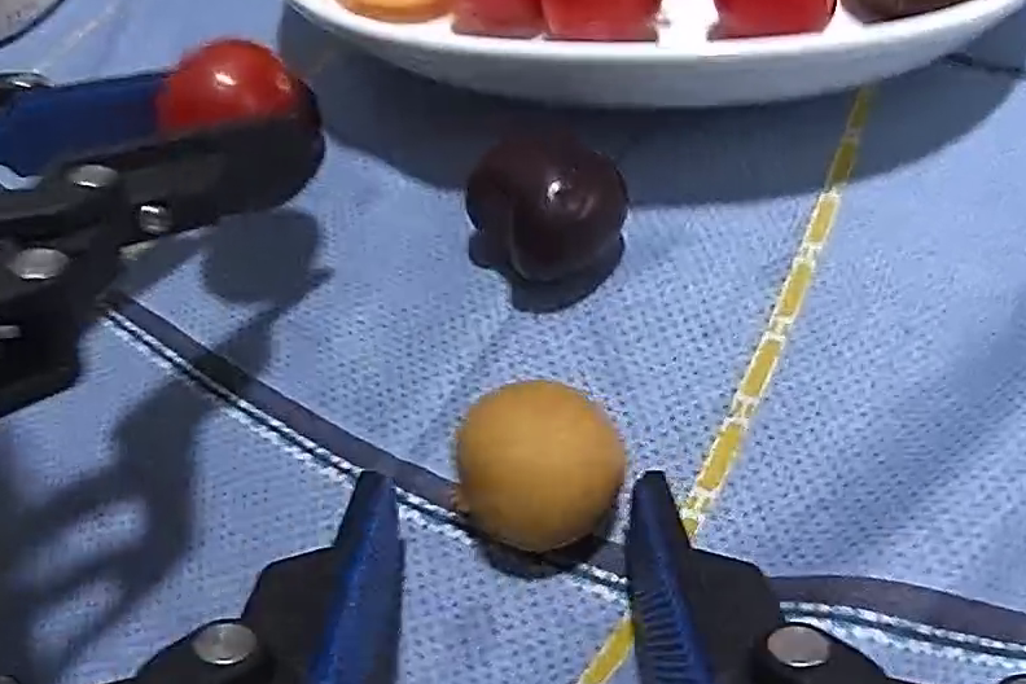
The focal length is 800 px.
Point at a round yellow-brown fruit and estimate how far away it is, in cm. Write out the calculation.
Pixel: (535, 454)
Edges: (460, 427), (613, 504)
Apparent span = √((613 − 460)² + (504 − 427)²) = 171 px
True span ≈ 2.7 cm
Distance from the camera = focal length × true span ÷ apparent span = 800 × 2.7 ÷ 171 = 12.6 cm
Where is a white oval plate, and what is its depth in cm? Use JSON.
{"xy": [687, 68], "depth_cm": 15.1}
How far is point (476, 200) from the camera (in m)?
0.166
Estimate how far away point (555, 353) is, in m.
0.159
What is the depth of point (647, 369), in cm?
15.3
